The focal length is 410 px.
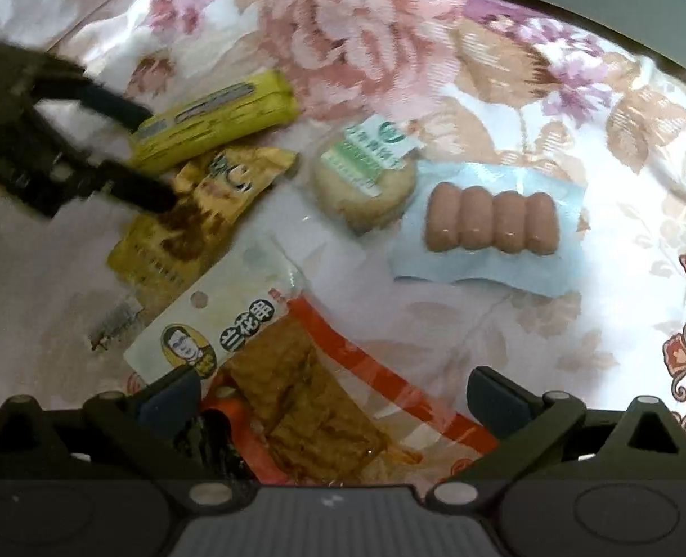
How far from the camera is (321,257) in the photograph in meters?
0.186

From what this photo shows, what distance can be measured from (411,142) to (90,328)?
0.176m

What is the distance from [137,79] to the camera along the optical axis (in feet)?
0.867

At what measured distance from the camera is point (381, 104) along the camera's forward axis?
0.218m

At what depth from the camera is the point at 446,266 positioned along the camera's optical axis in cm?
17.8

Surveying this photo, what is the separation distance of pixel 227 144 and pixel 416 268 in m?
0.127

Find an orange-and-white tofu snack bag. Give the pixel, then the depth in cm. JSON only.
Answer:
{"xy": [286, 365], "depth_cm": 14.8}

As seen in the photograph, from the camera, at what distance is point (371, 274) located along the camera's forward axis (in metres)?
0.181

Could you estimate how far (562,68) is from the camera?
0.164 meters

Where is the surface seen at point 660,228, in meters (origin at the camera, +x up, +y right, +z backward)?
(0.026, 0.168, -0.172)

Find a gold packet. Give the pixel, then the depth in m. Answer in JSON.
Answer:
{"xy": [201, 212], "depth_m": 0.194}

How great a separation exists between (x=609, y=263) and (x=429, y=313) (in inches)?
3.70

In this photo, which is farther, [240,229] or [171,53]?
[171,53]

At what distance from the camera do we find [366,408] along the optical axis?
0.147m

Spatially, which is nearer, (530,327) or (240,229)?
(530,327)

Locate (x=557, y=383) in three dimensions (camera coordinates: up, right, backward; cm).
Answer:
(-4.3, 8.8, -15.1)

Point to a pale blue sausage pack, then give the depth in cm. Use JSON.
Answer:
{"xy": [491, 225], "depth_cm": 17.4}

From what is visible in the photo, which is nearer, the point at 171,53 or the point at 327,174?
the point at 327,174

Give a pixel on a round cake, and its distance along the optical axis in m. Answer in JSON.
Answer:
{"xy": [363, 174], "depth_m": 0.176}

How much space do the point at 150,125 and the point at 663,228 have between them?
29.8 centimetres

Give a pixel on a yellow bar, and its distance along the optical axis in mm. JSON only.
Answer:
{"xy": [217, 117], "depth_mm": 215}

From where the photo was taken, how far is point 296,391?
13.9cm
